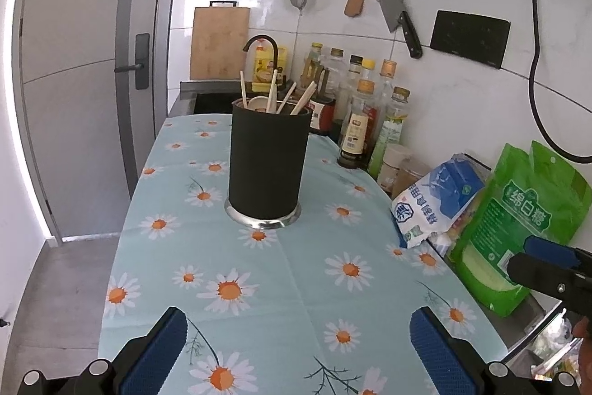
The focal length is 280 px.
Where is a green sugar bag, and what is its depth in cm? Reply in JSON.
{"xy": [521, 220], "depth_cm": 28.4}
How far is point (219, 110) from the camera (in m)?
1.143
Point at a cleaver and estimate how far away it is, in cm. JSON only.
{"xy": [397, 12], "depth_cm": 46.0}
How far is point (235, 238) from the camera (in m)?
0.371
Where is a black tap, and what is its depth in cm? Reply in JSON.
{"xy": [275, 54], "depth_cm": 100.7}
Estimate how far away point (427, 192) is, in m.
0.422
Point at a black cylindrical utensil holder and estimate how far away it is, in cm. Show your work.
Location: (268, 164)
Opposite edges: (230, 144), (305, 154)
Size in pixels = sqrt((305 - 230)^2 + (154 - 144)^2) = 76 px
Actual size ≈ 10.1 cm
Depth = focal length * actual size / size in pixels = 280 * 10.1 / 76 = 37.2 cm
